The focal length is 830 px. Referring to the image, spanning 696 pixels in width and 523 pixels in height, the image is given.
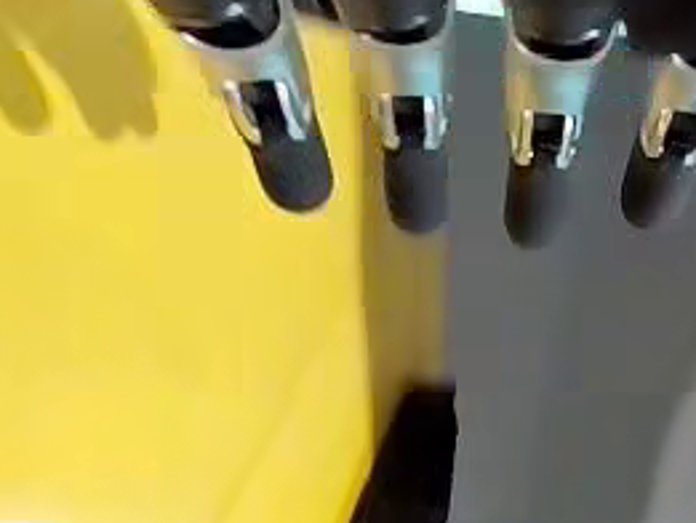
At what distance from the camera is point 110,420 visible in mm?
239

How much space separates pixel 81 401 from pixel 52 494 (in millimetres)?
27

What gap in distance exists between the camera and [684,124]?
0.164 m

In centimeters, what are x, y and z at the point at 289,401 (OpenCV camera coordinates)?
(-2.6, 6.2, 37.3)

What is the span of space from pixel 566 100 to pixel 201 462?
18.8cm

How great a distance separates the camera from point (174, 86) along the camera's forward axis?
258 millimetres

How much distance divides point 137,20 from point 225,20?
0.124 metres

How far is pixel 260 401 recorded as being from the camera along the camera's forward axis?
1.130 feet

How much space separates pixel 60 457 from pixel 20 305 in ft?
0.121

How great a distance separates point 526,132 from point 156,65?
110 millimetres

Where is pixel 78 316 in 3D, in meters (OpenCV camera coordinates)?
(-0.065, 0.015, 0.224)

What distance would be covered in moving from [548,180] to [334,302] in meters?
0.222

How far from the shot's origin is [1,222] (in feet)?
0.643

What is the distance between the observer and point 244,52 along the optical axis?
0.437 feet

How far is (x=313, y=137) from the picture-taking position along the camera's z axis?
164 millimetres

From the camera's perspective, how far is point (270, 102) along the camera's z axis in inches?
5.88

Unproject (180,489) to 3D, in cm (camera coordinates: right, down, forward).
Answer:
(-5.5, 7.6, 28.3)

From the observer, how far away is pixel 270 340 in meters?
0.346
